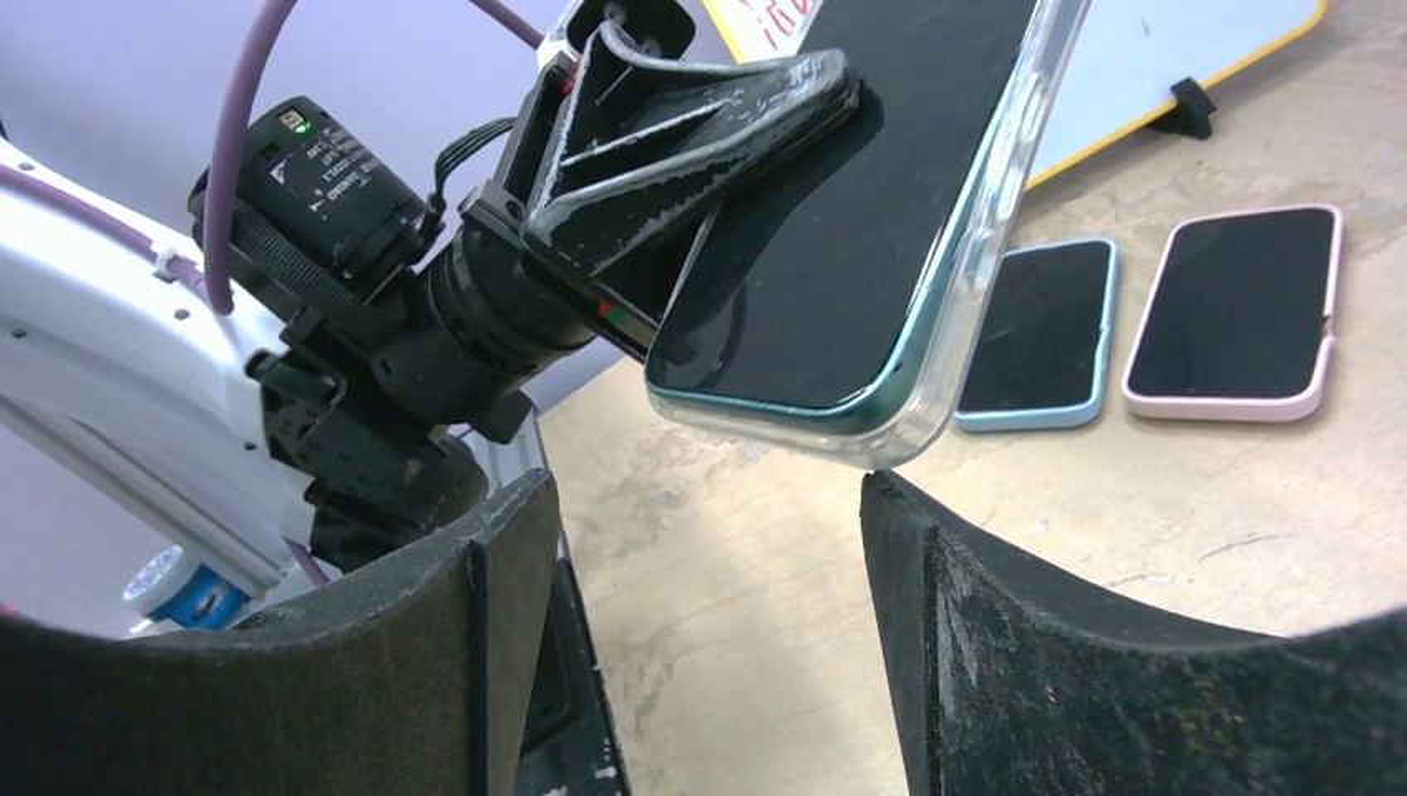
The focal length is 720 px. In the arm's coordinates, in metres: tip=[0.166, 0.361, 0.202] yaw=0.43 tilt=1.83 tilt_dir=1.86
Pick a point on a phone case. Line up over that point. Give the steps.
Phone case: pixel (1057, 415)
Spot straight below the gripper: below the image
Error right in the image ≈ 0.098 m
Error up in the image ≈ 0.178 m
Image right, in the arm's axes = (cos(yaw), sin(yaw)) = (cos(0.43), sin(0.43)) = (0.909, 0.417)
Image up, in the arm's axes = (-sin(yaw), cos(yaw)) = (-0.417, 0.909)
Move = error right × image right + error up × image up = 0.098 × (0.909, 0.417) + 0.178 × (-0.417, 0.909) = (0.015, 0.203) m
Goal = tip + move = (0.166, 0.361) + (0.015, 0.203) = (0.181, 0.564) m
Length of the move = √(0.015² + 0.203²) = 0.204 m
Lined up before moving (within 0.02 m)? 0.204 ≥ 0.02, so no
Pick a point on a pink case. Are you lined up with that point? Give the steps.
Pink case: pixel (1233, 410)
Spot straight below the gripper: below the image
Error right in the image ≈ 0.161 m
Error up in the image ≈ 0.142 m
Image right, in the arm's axes = (cos(yaw), sin(yaw)) = (cos(0.43), sin(0.43)) = (0.909, 0.417)
Image up, in the arm's axes = (-sin(yaw), cos(yaw)) = (-0.417, 0.909)
Move = error right × image right + error up × image up = 0.161 × (0.909, 0.417) + 0.142 × (-0.417, 0.909) = (0.087, 0.196) m
Goal = tip + move = (0.166, 0.361) + (0.087, 0.196) = (0.253, 0.557) m
Length of the move = √(0.087² + 0.196²) = 0.214 m
Lined up (within 0.02 m)? 0.214 ≥ 0.02, so no
